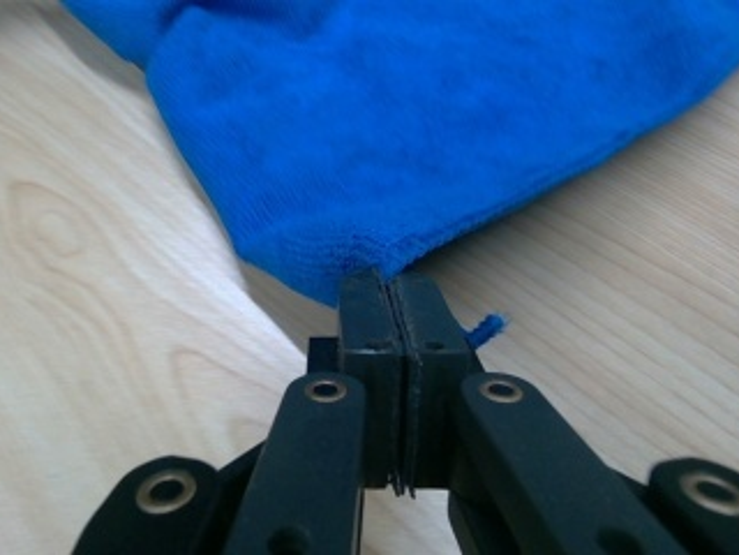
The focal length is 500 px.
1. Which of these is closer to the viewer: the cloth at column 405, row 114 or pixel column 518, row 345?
Pixel column 518, row 345, by the look of it.
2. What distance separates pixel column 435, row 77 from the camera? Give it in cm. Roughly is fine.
It's roughly 20 cm from the lens.
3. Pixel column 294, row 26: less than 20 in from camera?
Yes.
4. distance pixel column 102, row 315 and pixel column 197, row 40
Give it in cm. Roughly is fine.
My estimate is 11 cm.
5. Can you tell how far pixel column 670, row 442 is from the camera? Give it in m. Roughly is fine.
Roughly 0.14 m.
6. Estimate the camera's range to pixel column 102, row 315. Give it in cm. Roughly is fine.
Roughly 15 cm.
